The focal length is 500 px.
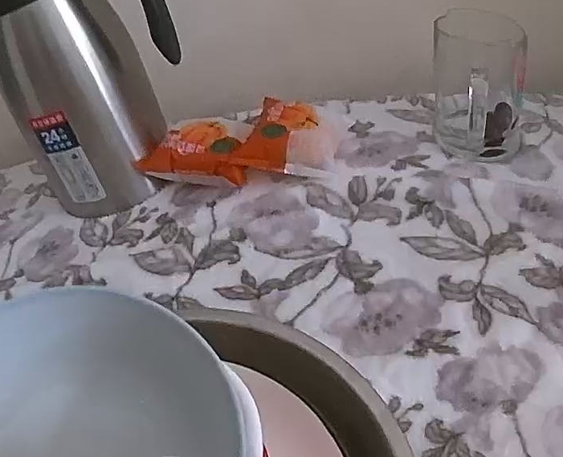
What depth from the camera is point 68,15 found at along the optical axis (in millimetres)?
346

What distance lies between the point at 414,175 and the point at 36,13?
33.4 centimetres

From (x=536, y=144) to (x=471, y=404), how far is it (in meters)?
0.286

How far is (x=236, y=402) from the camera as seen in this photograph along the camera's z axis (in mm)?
128

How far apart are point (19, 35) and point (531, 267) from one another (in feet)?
1.382

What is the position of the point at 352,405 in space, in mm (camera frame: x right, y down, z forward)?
(32, 77, 207)

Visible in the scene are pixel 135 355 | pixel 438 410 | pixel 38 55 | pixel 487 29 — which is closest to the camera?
pixel 135 355

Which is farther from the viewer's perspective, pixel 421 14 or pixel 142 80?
pixel 421 14

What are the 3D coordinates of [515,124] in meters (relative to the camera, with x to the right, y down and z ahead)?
(0.206, -0.102, 0.400)

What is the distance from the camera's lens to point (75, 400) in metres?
0.154

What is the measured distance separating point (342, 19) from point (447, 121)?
0.173m

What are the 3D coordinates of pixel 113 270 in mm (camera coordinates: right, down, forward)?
(-134, 31, 381)

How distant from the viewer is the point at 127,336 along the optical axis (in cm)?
15.3

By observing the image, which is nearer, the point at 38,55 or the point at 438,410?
the point at 438,410

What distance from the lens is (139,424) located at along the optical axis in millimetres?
145

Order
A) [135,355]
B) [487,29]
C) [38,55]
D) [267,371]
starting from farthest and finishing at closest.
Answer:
[487,29], [38,55], [267,371], [135,355]

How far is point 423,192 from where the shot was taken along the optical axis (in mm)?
384

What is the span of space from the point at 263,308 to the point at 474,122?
0.238 meters

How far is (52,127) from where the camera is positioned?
0.379 metres

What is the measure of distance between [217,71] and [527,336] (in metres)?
0.417

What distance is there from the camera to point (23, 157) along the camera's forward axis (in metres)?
0.591

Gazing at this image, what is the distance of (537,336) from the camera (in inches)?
11.03
